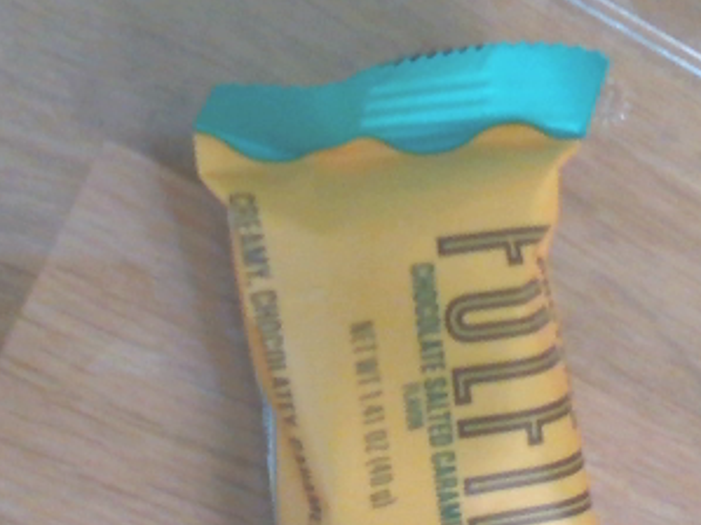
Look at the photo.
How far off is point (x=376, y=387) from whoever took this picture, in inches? approx. 7.0 in
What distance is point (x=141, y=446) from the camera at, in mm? approx. 196 mm
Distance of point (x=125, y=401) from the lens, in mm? approx. 196 mm
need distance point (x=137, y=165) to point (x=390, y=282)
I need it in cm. approx. 4.4 cm
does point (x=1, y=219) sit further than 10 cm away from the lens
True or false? true
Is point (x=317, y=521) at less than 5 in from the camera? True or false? false
